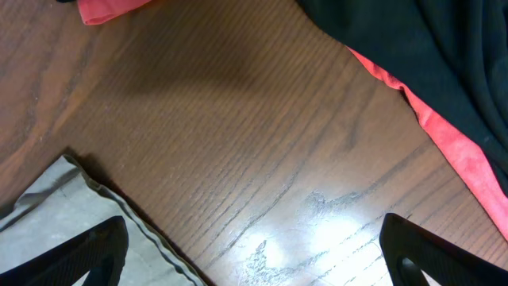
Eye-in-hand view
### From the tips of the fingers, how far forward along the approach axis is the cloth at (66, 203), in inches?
roughly 4 in

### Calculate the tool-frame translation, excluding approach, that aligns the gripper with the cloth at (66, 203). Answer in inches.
6 in left, 2 in down

